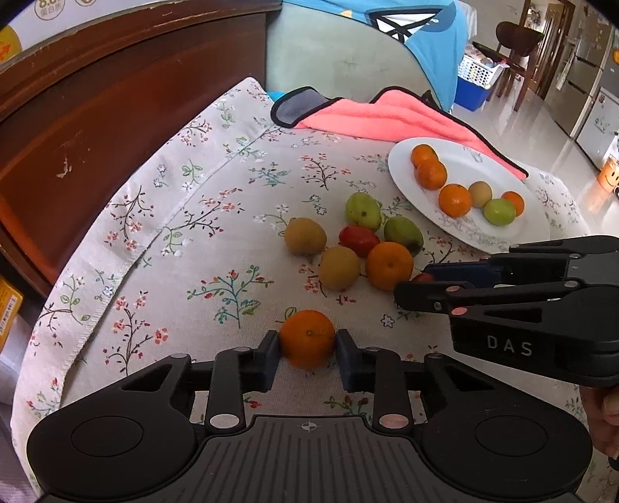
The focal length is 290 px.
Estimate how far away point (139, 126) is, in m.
0.21
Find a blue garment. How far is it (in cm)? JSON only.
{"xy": [433, 57], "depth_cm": 32.0}
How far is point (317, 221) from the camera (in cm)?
23.7
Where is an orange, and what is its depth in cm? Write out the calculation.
Pixel: (306, 338)
Edge pixels: (303, 310), (312, 370)
Size in the image = sqrt((312 - 303)**2 + (370 - 310)**2) = 61 px
Actual size ~ 3.2 cm
Distance from the camera = focal length * actual size / size in the image = 290 * 3.2 / 61 = 15.2 cm
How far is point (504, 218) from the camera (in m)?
0.24
